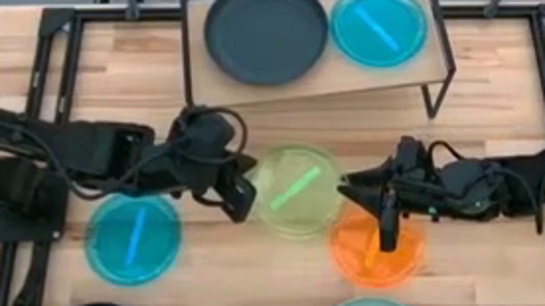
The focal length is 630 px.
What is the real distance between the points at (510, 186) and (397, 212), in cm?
15.4
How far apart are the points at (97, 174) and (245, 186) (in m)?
0.184
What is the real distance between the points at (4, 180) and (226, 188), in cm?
32.8
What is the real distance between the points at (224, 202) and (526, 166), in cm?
39.6
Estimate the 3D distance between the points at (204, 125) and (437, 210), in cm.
33.4
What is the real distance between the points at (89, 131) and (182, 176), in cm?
12.6
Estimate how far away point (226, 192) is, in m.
0.818
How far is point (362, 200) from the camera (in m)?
0.896
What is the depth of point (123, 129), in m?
0.758
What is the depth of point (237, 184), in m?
0.809
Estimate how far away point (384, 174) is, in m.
0.907
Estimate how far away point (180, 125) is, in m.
0.890
